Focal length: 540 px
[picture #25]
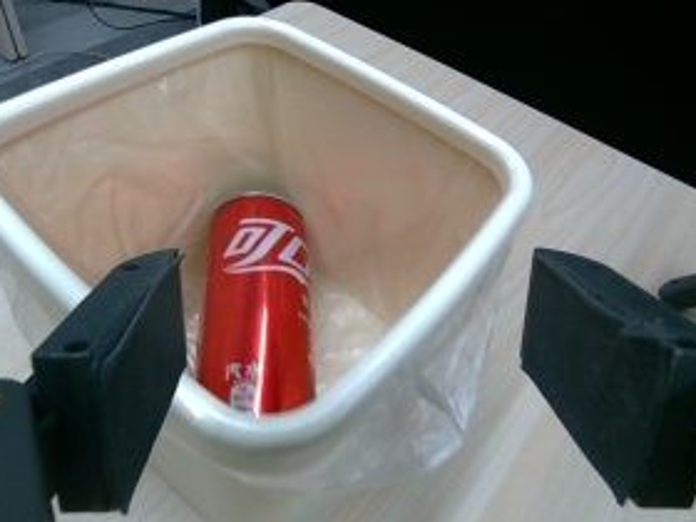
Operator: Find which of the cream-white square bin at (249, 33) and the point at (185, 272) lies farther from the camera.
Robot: The point at (185, 272)
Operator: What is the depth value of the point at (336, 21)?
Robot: Approx. 0.552 m
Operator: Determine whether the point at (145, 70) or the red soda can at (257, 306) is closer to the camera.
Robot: The point at (145, 70)
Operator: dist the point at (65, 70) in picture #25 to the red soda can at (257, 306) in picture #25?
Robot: Approx. 1.477 m
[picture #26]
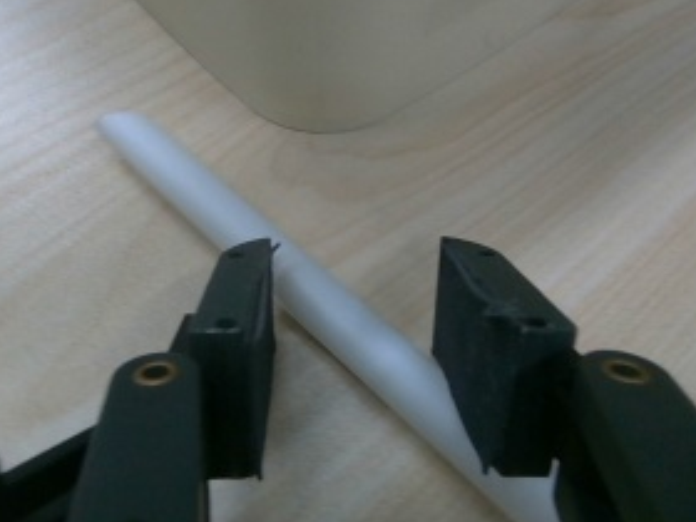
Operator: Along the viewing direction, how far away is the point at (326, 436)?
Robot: Approx. 0.104 m
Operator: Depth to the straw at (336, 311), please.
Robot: Approx. 0.109 m
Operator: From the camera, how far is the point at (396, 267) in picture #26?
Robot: Approx. 0.122 m
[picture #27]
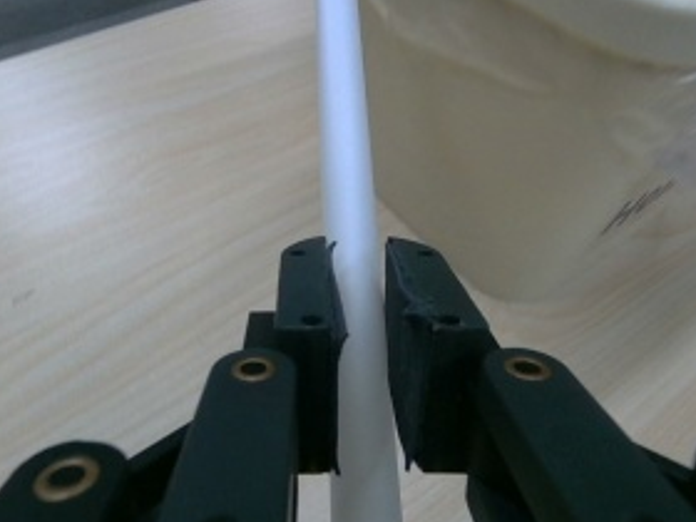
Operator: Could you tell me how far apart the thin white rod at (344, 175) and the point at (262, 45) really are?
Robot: Approx. 0.301 m
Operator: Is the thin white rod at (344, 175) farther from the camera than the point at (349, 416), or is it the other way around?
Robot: The thin white rod at (344, 175)
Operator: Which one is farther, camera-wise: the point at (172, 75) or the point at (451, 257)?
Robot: The point at (172, 75)
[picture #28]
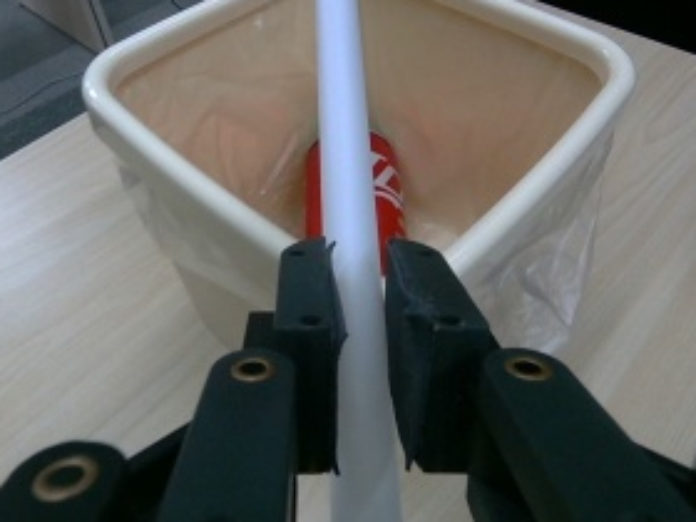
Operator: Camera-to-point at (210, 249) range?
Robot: Approx. 0.174 m
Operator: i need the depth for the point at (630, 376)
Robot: Approx. 0.286 m
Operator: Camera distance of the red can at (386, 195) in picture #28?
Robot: Approx. 0.278 m
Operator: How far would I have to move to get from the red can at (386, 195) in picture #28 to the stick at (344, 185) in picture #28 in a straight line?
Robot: Approx. 0.166 m
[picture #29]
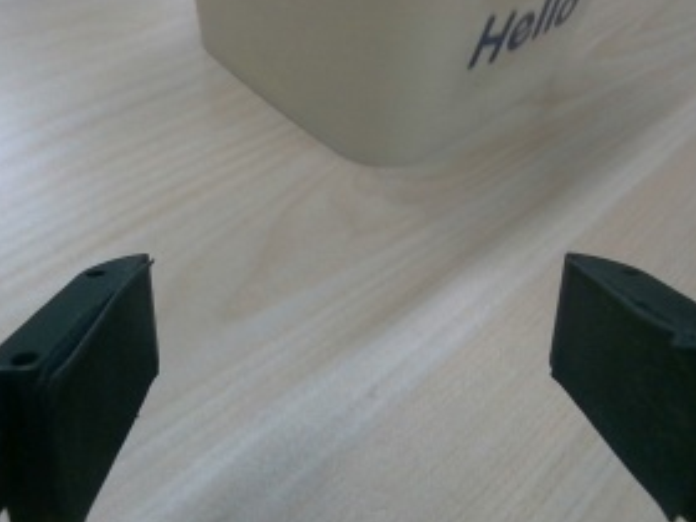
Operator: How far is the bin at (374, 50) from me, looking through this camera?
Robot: Approx. 0.180 m
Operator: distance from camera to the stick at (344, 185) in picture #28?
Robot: Approx. 0.114 m
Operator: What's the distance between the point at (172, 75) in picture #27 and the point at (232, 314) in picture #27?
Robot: Approx. 0.193 m
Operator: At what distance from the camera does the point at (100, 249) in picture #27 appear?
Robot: Approx. 0.258 m
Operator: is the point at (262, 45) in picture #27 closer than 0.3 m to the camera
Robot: No
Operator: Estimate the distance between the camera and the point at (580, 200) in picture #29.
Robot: Approx. 0.220 m
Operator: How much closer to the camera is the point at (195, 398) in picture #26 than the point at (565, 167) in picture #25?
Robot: 0.387 m
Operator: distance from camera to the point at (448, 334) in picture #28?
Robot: Approx. 0.076 m
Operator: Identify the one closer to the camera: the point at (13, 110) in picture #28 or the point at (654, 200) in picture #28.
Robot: The point at (654, 200) in picture #28
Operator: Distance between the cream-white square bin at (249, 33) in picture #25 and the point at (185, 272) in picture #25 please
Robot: Approx. 0.132 m
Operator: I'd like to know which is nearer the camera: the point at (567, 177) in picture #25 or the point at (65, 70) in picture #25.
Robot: The point at (567, 177) in picture #25
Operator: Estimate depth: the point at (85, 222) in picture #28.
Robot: Approx. 0.344 m
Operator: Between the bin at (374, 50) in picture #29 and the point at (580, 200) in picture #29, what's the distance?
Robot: Approx. 0.104 m
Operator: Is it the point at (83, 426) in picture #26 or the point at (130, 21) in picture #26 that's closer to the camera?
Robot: The point at (83, 426) in picture #26
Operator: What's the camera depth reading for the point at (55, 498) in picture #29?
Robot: Approx. 0.064 m
